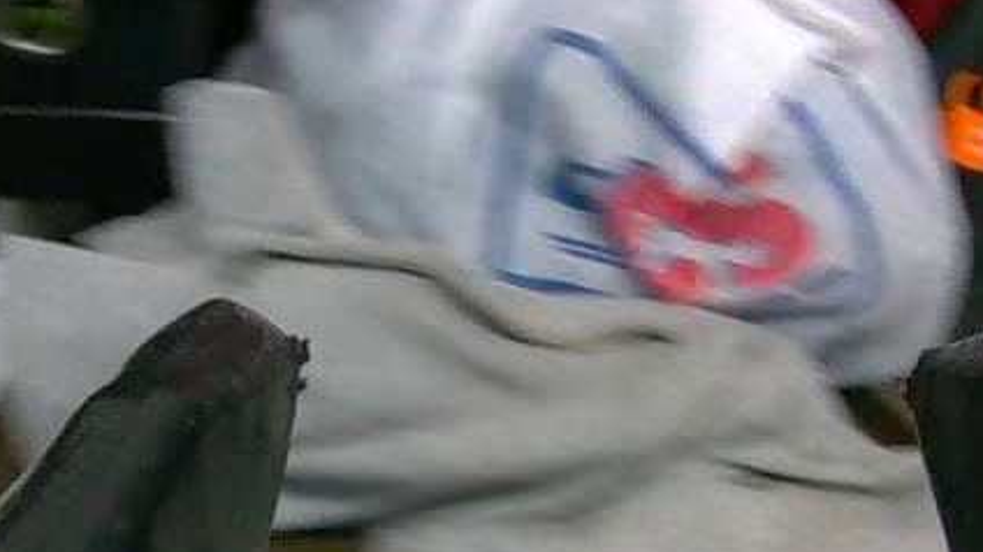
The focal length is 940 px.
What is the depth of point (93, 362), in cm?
22.7
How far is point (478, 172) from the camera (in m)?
0.34
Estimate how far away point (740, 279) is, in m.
0.35
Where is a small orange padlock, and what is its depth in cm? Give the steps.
Position in the image: (979, 126)
Edge pixels: (981, 77), (981, 172)
Size in the image = 172 − 77 = 95 px
Real size ≈ 8.5 cm
Depth = focal length × real size ÷ size in the image = 940 × 8.5 ÷ 95 = 84.1 cm
